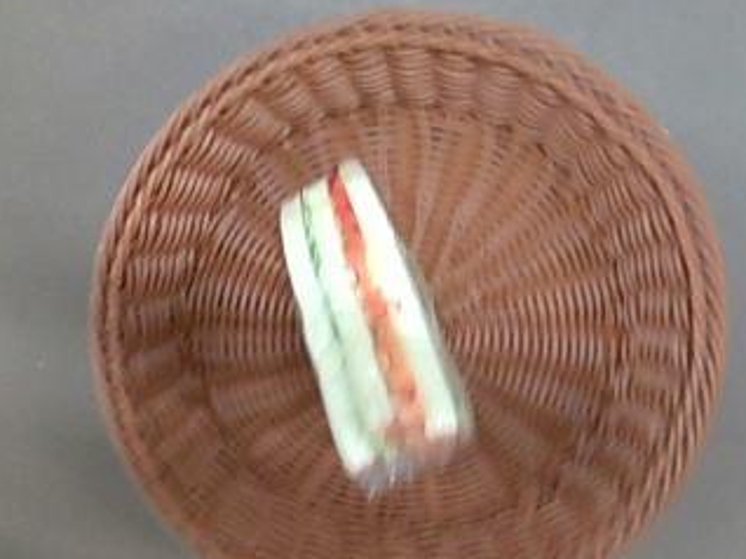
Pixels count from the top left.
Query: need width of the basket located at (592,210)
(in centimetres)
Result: 28.9 cm
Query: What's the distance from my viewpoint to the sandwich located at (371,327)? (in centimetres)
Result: The depth is 38.0 cm.
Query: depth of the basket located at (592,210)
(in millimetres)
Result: 443 mm from the camera.
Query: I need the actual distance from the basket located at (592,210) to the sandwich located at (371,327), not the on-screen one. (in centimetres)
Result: That's roughly 14.0 cm.
